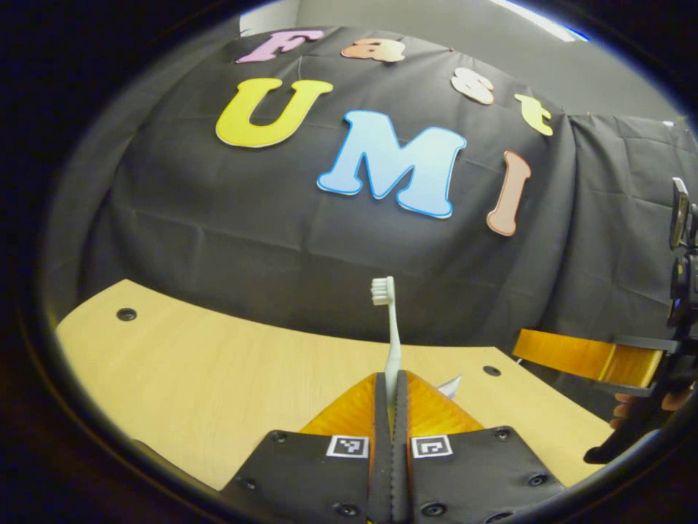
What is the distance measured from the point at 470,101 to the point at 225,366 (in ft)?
3.834

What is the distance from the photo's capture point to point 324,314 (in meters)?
0.691

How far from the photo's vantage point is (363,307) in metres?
0.701

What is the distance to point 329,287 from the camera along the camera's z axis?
2.227ft

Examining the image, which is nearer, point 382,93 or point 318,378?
point 318,378

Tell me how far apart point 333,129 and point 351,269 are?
49.2 centimetres

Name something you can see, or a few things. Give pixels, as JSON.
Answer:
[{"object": "toothbrush", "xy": [390, 327]}]

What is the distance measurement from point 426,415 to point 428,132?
81.0 centimetres

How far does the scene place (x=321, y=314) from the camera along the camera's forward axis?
690 millimetres

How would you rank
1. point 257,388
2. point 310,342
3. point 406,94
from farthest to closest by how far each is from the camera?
point 406,94
point 310,342
point 257,388

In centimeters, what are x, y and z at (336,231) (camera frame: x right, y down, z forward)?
(-3.8, -9.7, 65.8)

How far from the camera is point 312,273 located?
26.27 inches

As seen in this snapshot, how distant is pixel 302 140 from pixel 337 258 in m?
0.423

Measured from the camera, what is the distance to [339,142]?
0.617m

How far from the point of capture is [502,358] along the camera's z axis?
0.549 meters

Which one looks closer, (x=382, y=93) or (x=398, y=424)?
(x=398, y=424)

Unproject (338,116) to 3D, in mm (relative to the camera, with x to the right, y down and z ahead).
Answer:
(-57, -517, 599)

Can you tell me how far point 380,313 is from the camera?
0.709 m
